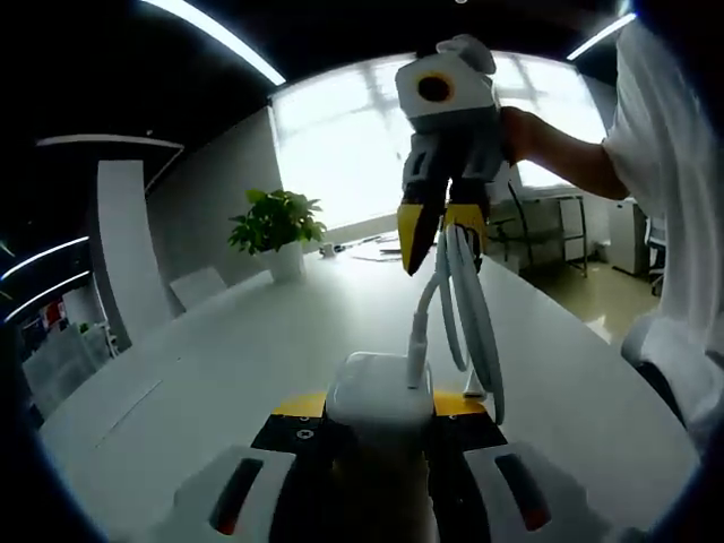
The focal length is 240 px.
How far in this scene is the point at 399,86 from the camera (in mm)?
140

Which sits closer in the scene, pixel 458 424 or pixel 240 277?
pixel 458 424

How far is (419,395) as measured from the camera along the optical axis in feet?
0.257

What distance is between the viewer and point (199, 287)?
1.148m

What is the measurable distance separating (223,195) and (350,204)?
1.504 m

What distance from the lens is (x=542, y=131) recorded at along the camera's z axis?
0.544 feet

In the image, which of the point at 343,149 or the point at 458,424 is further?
the point at 343,149

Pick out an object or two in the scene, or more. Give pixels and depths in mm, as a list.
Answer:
- potted plant (275, 224): 743 mm
- white desk (226, 362): 291 mm
- white charger (379, 388): 82 mm

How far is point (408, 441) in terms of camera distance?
0.069m

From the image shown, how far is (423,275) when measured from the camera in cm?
46.0

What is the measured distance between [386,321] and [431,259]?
12.07 inches

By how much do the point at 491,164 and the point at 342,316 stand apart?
297mm

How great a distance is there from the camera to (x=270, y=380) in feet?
0.752

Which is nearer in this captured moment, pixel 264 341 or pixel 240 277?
pixel 264 341

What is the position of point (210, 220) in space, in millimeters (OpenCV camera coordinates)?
(-1920, -736, 2282)

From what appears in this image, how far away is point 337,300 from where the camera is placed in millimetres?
452

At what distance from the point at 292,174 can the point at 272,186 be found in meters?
0.243

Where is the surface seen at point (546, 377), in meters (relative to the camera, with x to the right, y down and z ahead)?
(0.128, 0.070, 0.132)
